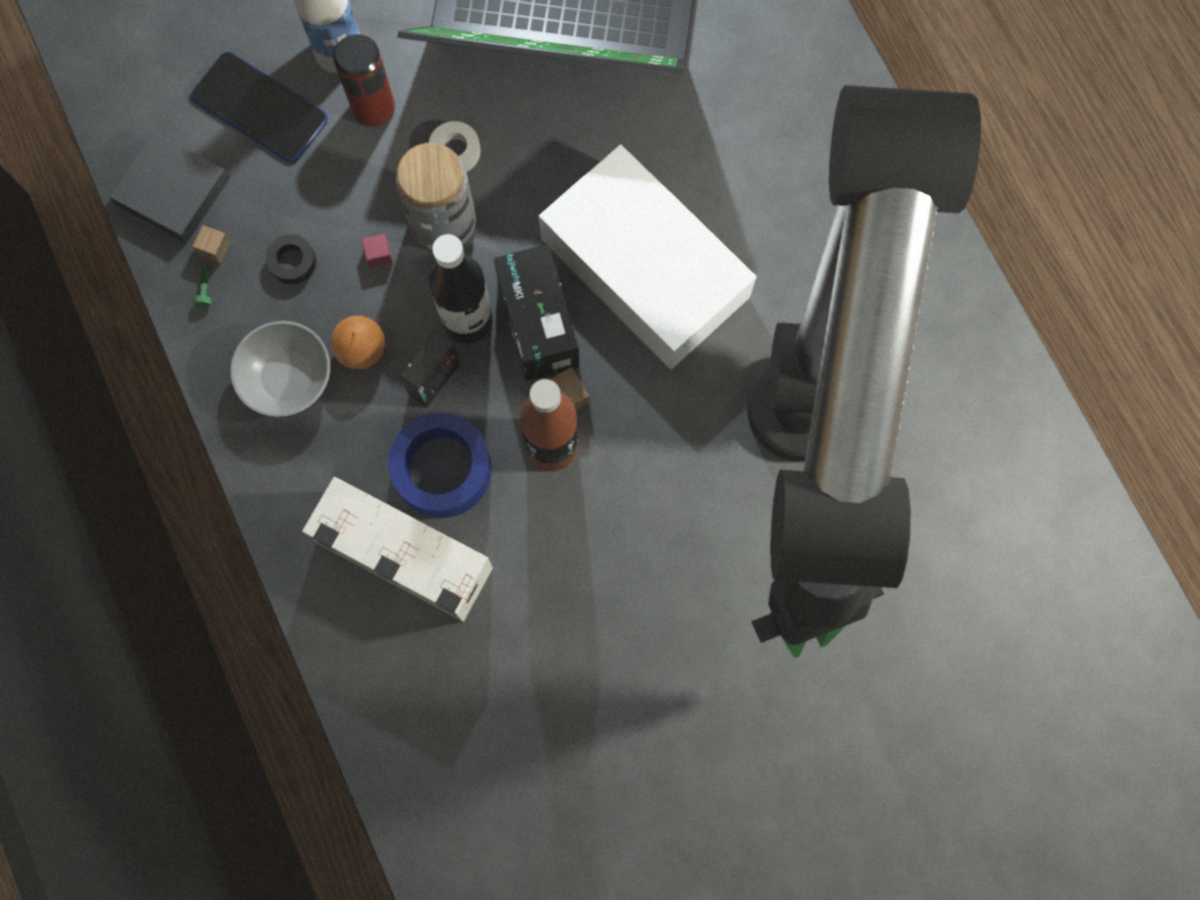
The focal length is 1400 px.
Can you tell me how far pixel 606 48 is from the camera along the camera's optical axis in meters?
1.717

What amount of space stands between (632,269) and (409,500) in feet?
1.188

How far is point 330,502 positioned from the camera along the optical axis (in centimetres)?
152.0

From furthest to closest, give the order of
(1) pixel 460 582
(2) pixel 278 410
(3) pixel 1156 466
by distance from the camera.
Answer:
(3) pixel 1156 466
(2) pixel 278 410
(1) pixel 460 582

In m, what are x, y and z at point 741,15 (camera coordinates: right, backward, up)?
(0.176, -1.741, 0.541)

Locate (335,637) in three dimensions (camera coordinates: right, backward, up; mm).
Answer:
(-297, -1567, -210)

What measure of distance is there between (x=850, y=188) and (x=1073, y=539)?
2.266 feet

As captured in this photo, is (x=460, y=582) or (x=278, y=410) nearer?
(x=460, y=582)

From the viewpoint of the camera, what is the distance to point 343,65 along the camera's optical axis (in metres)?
1.577

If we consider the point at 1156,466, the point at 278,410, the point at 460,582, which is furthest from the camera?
the point at 1156,466

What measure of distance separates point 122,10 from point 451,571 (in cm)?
83.8

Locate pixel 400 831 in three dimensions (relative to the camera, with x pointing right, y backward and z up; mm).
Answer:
(-217, -1521, -415)

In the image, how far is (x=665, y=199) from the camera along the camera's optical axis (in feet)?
5.271

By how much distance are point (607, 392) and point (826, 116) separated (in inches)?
17.37

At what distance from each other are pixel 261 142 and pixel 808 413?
29.16 inches

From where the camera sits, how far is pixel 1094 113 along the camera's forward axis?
2.378 m

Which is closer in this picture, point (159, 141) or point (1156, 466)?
point (159, 141)

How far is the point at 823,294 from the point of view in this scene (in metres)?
1.280

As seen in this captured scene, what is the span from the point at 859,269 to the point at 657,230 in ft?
1.749

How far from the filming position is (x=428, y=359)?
1.553 metres

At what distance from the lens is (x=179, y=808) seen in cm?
162.6

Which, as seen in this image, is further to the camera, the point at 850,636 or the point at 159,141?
the point at 159,141

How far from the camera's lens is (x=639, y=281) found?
62.37 inches
